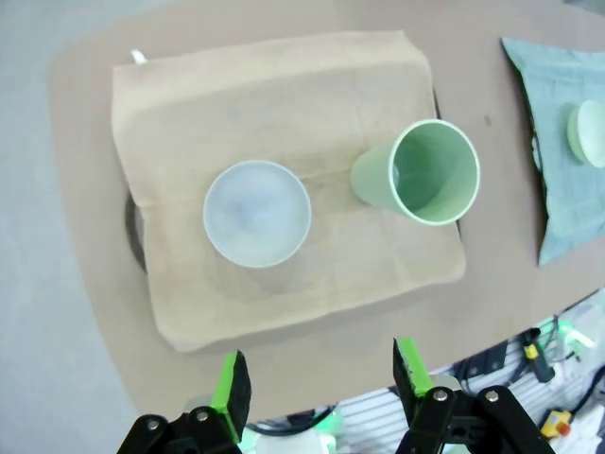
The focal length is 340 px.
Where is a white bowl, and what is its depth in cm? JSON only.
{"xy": [257, 213], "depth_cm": 39.8}
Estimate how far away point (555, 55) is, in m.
0.46
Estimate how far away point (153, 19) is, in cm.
36.1
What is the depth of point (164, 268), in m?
0.40
